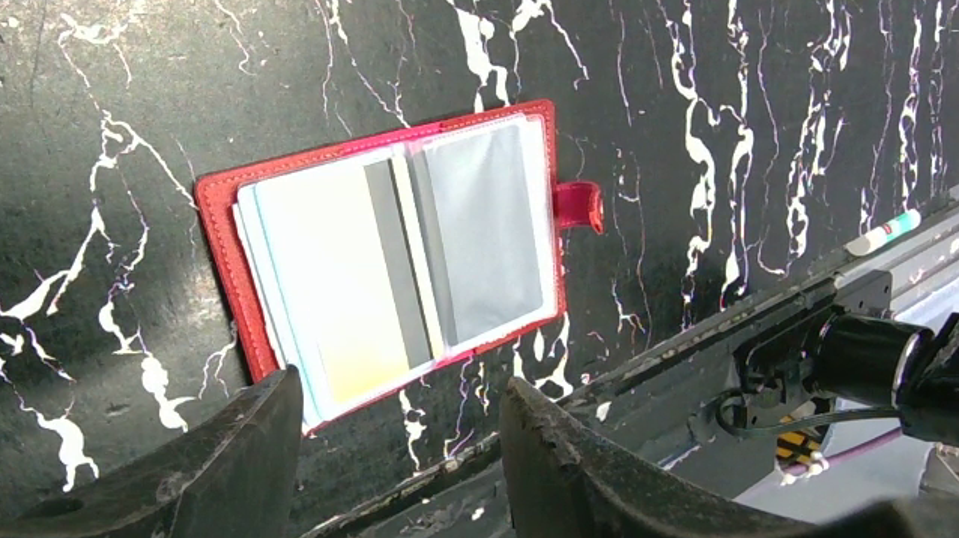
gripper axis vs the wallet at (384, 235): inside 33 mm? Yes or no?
No.
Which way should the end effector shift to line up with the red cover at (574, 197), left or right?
right
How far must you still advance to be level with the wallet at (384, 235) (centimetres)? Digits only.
10.1
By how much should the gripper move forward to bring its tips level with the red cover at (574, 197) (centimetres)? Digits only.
14.7
